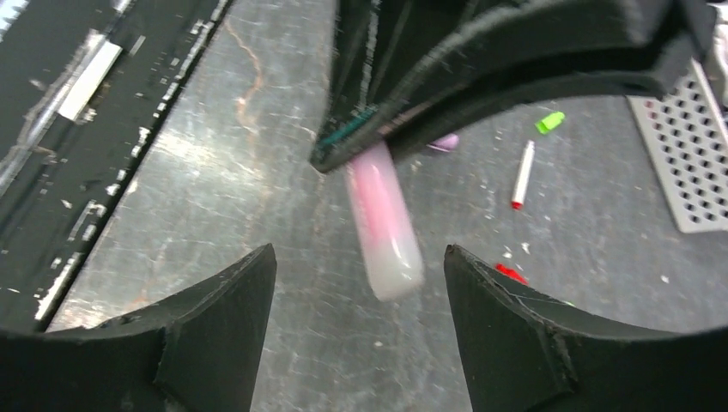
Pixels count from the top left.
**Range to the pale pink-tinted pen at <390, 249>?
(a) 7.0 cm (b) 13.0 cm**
b

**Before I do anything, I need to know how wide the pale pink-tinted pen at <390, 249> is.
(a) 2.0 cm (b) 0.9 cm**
a

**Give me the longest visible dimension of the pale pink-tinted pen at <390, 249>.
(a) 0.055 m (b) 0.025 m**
a

